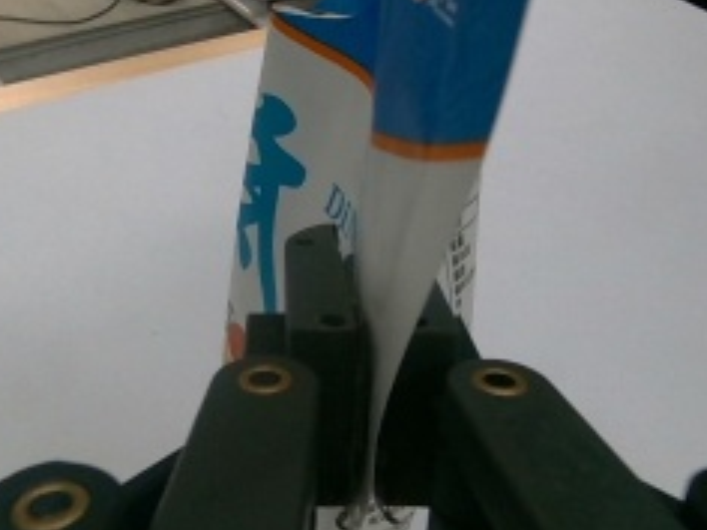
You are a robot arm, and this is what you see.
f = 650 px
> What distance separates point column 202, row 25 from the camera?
approximately 178.1cm
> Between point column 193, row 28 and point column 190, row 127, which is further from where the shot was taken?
point column 193, row 28
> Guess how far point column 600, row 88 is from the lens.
approximately 41.8cm
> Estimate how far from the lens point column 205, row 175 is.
approximately 29.1cm
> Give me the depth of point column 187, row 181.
approximately 28.6cm
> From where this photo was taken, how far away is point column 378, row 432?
approximately 8.8cm
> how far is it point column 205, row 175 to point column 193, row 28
approximately 162.2cm
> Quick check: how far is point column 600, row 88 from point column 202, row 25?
approximately 157.2cm
